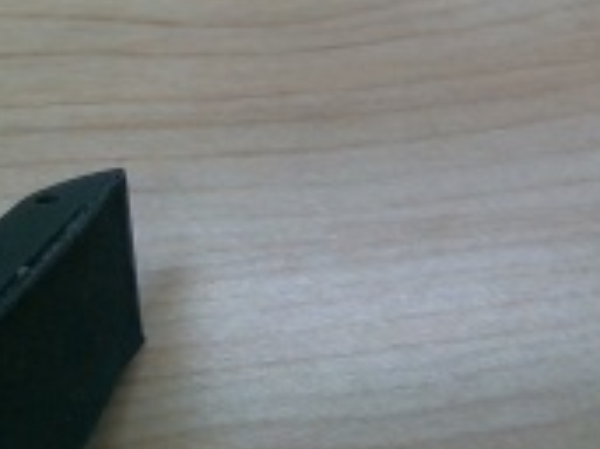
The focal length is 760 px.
Pixel (556, 320) appears at a camera distance of 102 mm.
In camera coordinates, pixel (107, 128) has a depth of 120 mm.
Pixel (57, 271) and pixel (391, 282) differ in depth, and the closer of them is pixel (57, 271).
The distance separating pixel (57, 271) and pixel (107, 128) is roughly 49 mm.
The estimated depth of pixel (426, 103) from the camera is 117 mm.
Looking through the camera, pixel (454, 33) is about 122 mm away.
The image puts pixel (138, 135) at a depth of 119 mm.
The actual distance between pixel (391, 282) and pixel (138, 135) is close to 45 mm.
